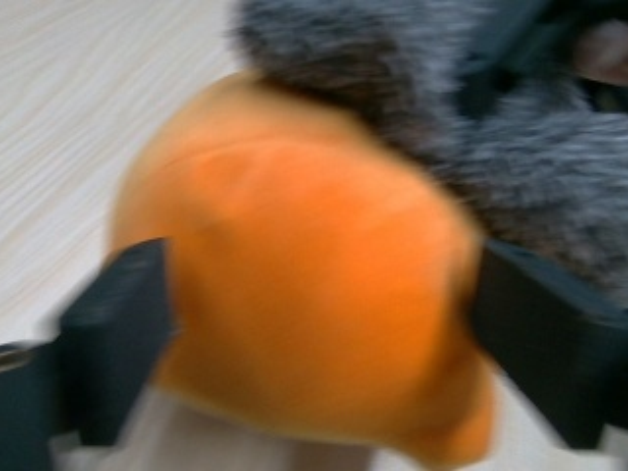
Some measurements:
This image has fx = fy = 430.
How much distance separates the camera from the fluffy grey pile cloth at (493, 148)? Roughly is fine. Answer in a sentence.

The camera sees the fluffy grey pile cloth at (493, 148) at a depth of 11 centimeters.

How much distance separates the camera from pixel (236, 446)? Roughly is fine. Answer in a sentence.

The camera sees pixel (236, 446) at a depth of 15 centimeters.

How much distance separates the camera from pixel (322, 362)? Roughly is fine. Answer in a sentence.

The camera sees pixel (322, 362) at a depth of 9 centimeters.

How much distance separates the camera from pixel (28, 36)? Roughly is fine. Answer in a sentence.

The camera sees pixel (28, 36) at a depth of 30 centimeters.

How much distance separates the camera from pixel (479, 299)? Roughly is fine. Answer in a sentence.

The camera sees pixel (479, 299) at a depth of 9 centimeters.

